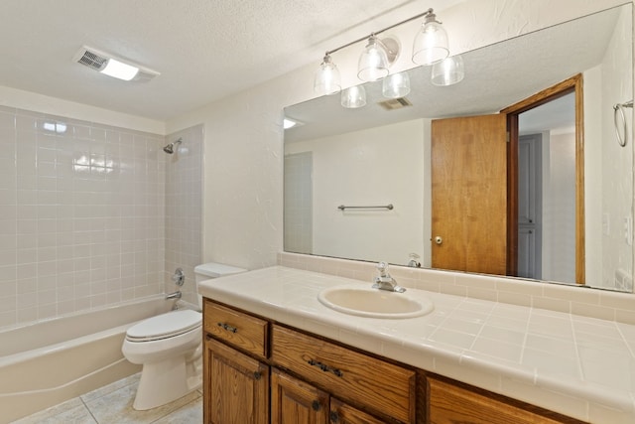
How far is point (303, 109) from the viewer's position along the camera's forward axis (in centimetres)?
176

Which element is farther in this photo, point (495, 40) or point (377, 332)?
point (495, 40)

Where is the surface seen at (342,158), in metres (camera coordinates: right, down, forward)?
(0.15, -0.31, 1.64)

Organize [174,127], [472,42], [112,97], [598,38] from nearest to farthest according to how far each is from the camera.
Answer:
1. [598,38]
2. [472,42]
3. [112,97]
4. [174,127]

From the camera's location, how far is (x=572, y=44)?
101 centimetres

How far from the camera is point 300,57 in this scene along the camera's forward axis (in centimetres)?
163

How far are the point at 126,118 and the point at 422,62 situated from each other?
104 inches

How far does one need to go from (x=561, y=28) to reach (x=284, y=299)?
4.68ft

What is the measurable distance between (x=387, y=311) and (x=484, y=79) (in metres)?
1.06

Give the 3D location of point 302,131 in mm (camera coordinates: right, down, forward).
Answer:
(-97, -506, 1784)

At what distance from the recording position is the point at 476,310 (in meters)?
1.00

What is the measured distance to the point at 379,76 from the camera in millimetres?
1413

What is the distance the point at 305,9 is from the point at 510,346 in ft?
4.72

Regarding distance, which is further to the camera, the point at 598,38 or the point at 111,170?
the point at 111,170

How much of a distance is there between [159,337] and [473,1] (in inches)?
95.3

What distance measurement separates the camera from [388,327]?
0.85m

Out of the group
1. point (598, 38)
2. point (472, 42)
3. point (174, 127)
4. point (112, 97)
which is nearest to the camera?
point (598, 38)

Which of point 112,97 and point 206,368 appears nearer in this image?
point 206,368

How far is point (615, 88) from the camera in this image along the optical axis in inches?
37.5

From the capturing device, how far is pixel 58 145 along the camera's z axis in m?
2.28

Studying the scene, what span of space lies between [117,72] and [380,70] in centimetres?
159

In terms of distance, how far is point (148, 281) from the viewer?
2797 mm

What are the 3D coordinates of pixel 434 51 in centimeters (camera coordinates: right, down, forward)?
(49, -67, 119)
